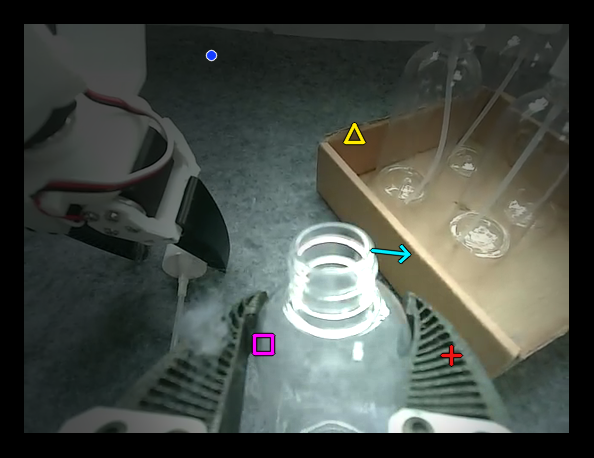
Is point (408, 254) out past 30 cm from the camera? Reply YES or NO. NO
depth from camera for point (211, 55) 36.2 cm
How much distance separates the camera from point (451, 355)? 9.2 cm
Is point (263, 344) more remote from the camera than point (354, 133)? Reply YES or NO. NO
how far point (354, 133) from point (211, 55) 19.9 cm
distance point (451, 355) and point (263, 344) 4.8 cm
